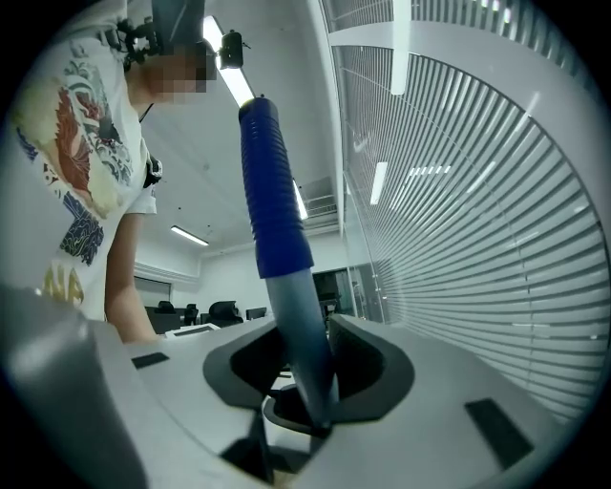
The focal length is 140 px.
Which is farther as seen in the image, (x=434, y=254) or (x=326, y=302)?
(x=326, y=302)

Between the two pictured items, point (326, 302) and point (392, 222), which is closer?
point (392, 222)

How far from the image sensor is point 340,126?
1049mm

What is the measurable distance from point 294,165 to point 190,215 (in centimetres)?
310.1

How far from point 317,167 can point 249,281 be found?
3638mm

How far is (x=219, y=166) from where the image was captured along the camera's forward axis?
7.837 feet

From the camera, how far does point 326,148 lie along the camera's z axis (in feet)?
8.437

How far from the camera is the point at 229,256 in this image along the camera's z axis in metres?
4.474

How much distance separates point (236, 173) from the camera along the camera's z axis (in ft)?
8.680

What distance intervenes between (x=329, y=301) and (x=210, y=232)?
14.157ft

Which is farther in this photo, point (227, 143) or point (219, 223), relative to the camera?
point (219, 223)

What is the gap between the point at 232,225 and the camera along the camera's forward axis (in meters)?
4.157

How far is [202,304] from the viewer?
412.9 centimetres

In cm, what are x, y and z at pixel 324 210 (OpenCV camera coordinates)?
(42.3, -89.6, 374.5)

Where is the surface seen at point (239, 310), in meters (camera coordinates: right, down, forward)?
(-2.088, 2.016, 3.898)

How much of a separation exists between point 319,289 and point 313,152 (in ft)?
11.349

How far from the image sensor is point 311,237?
166.49 inches

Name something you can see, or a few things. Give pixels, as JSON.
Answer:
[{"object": "ribbed blue grip", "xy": [272, 201]}]
